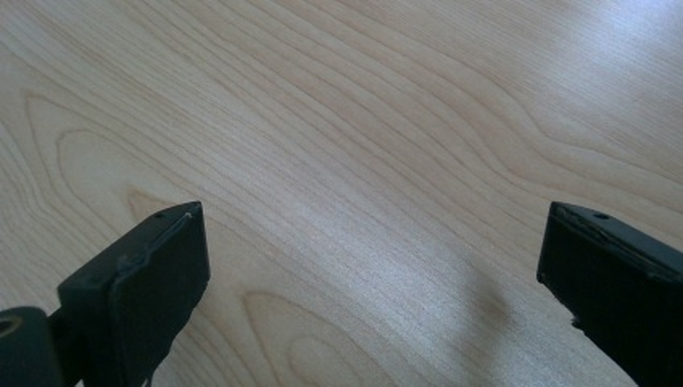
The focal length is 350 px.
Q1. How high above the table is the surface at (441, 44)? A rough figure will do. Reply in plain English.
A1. It's 0 inches up.

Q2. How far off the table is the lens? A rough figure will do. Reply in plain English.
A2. The camera is at 4 inches.

